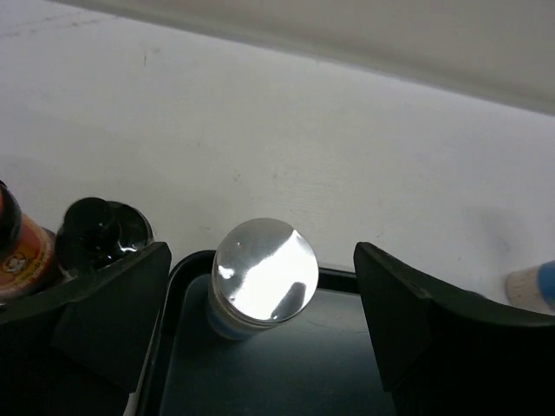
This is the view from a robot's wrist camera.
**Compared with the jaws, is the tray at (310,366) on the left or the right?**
right

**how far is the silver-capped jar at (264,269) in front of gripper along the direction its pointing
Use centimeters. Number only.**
1.0

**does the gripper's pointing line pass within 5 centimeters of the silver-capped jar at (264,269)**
Yep.

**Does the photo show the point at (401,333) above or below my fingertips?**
Below.

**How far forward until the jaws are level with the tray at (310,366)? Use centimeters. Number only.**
0.6

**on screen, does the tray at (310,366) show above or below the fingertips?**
Below.

